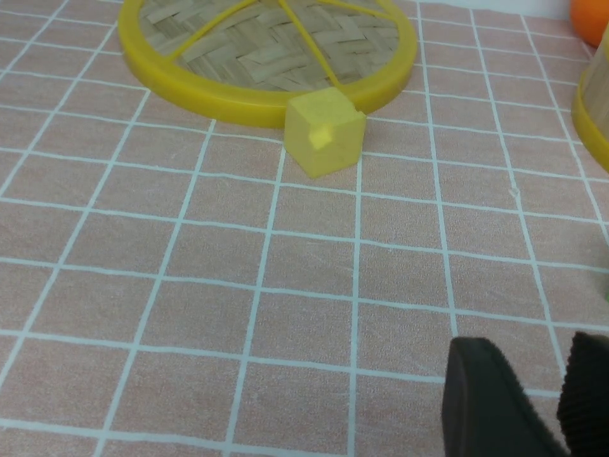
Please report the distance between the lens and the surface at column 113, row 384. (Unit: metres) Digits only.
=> 0.249
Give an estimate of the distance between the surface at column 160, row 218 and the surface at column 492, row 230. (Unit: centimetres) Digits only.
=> 20.3
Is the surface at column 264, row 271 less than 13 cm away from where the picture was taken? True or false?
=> false
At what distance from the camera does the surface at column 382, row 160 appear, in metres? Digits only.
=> 0.395
